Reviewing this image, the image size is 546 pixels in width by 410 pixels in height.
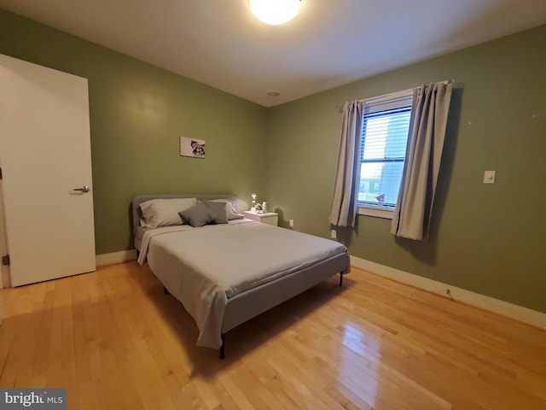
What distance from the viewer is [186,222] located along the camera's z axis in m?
2.88

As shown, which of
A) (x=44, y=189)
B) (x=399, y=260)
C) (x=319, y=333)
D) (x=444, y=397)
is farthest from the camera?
(x=399, y=260)

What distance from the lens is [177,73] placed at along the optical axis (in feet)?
10.0

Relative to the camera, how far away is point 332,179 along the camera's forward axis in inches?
131

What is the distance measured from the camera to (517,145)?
1.98 meters

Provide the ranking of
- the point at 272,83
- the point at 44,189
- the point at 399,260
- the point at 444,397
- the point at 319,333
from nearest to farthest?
the point at 444,397 → the point at 319,333 → the point at 44,189 → the point at 399,260 → the point at 272,83

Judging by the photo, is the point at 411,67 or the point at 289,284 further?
the point at 411,67

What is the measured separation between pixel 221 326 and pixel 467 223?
8.31 ft

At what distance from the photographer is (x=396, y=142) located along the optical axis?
2.73 meters

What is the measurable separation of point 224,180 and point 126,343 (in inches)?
106

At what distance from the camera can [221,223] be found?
9.80 ft

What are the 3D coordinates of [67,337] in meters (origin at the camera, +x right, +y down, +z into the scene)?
(-1.45, 0.94, 1.55)

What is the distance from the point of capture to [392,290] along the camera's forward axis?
8.09 feet

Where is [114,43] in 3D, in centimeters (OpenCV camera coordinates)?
(-175, -179, 244)

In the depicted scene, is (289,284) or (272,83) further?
(272,83)

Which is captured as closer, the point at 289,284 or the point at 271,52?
the point at 289,284

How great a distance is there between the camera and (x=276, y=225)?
13.1 ft

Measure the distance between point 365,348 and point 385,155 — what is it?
2.21 meters

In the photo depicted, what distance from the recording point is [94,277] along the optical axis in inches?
96.7

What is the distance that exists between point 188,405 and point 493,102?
3355 mm

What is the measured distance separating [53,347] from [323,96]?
3.93 metres

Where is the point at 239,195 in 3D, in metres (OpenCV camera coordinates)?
(-0.62, -0.18, 4.06)

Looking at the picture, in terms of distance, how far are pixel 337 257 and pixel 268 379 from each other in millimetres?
1307
